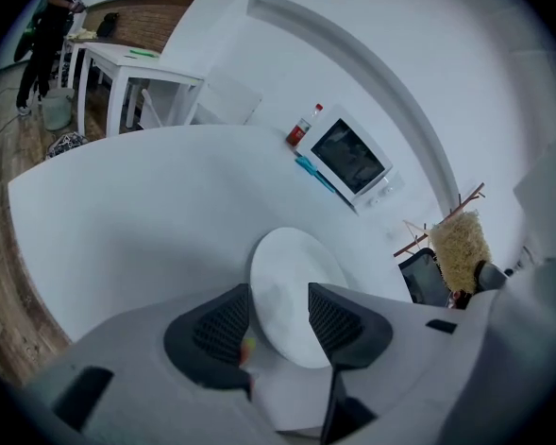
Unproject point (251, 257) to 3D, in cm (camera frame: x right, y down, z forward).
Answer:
(-2.4, 3.2, 12.9)

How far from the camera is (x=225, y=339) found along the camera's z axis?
68 millimetres

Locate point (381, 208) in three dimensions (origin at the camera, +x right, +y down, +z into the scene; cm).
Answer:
(84.2, -10.8, 100.3)

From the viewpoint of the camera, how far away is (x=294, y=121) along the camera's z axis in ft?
2.655

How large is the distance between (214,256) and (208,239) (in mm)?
16

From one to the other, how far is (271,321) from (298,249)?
86 mm

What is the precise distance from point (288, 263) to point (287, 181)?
20.1 cm

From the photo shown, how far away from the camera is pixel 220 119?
63.5 centimetres

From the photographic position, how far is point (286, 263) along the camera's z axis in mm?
144

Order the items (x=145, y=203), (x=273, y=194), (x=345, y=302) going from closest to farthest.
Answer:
(x=345, y=302)
(x=145, y=203)
(x=273, y=194)

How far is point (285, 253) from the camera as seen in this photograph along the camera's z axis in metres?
0.149

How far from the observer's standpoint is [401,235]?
1085mm

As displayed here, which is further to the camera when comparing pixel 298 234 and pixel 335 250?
pixel 335 250

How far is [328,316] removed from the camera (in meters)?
0.073

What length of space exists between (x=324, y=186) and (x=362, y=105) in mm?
731

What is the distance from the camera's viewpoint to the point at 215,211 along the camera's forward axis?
0.134 meters

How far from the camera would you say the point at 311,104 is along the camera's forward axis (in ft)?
2.392

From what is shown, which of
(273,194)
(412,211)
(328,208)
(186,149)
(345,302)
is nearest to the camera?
(345,302)

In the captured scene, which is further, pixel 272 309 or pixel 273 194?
pixel 273 194

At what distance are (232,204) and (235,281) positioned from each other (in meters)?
0.084

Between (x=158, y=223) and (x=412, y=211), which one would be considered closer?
(x=158, y=223)

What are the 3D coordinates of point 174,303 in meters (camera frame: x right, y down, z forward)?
(-0.064, 0.051, 0.070)

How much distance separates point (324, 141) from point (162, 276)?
0.573 meters
